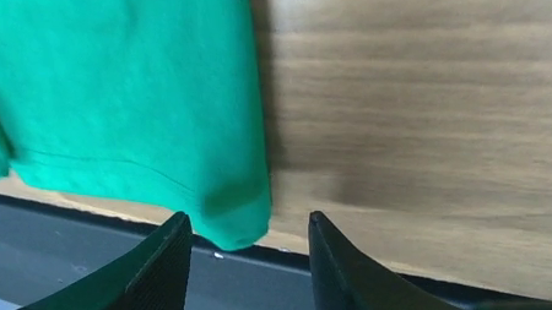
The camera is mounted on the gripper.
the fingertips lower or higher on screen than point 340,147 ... lower
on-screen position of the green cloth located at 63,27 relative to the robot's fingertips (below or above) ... above
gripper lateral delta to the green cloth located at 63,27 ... left by 6 cm
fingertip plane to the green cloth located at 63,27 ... 4 cm
